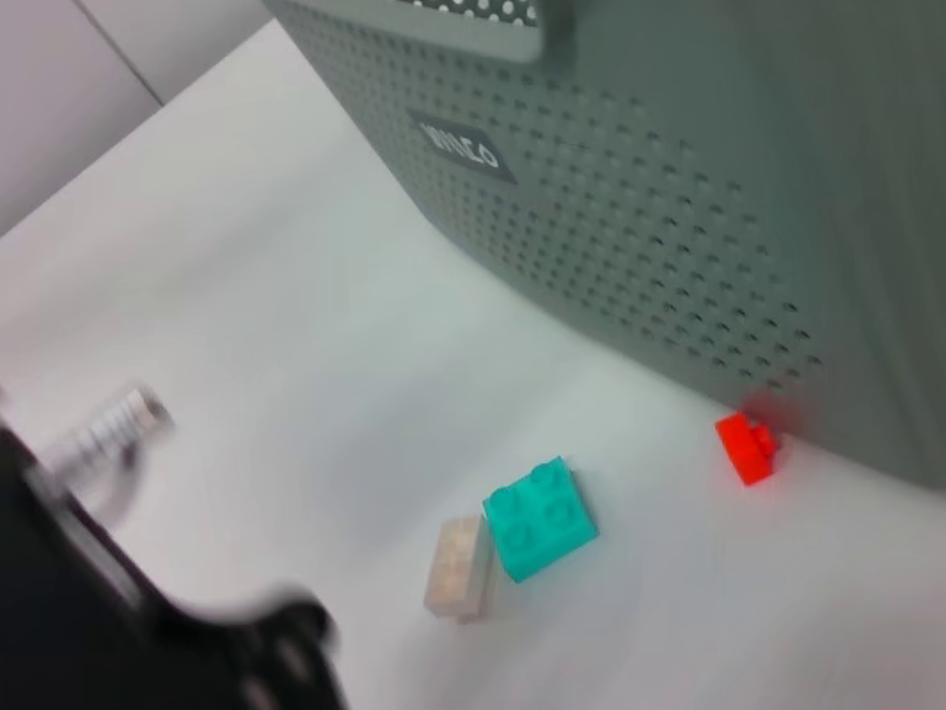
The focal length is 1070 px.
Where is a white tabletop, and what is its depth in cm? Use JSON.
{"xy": [291, 338], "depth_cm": 50.6}
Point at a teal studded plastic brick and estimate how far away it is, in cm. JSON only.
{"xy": [542, 517], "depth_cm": 34.9}
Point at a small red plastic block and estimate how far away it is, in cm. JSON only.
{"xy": [746, 446], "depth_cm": 32.8}
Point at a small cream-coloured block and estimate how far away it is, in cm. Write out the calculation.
Position in the image: (455, 570)
Edge pixels: (453, 620), (471, 515)
Span in the image = sqrt((471 - 453)**2 + (620 - 515)**2) = 107 px
Physical span ~ 3.5 cm
Depth = focal length * physical span / span in the image = 1070 * 3.5 / 107 = 35.0 cm
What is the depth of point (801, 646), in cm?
29.2
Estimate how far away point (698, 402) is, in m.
0.37
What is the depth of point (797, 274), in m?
0.25
